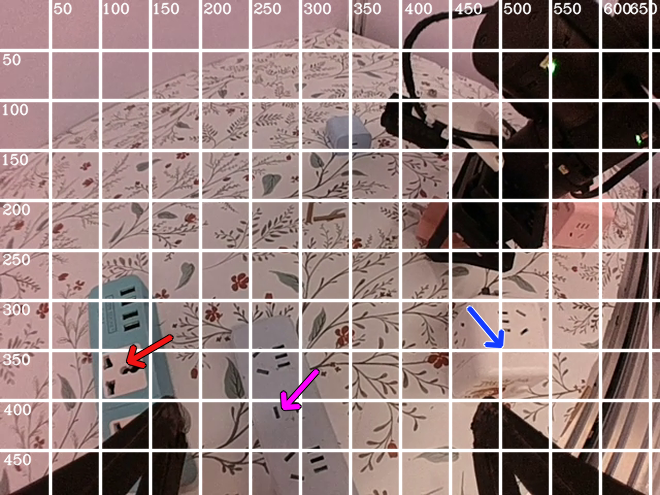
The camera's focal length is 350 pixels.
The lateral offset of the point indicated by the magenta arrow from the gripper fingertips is twenty-seven millimetres left.
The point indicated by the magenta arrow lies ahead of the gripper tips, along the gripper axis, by seventy-three millimetres.
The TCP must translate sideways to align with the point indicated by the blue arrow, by one hundred six millimetres right.
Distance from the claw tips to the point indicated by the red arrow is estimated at one hundred seventy-five millimetres.
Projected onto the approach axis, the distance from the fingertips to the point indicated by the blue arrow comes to eighty-five millimetres.
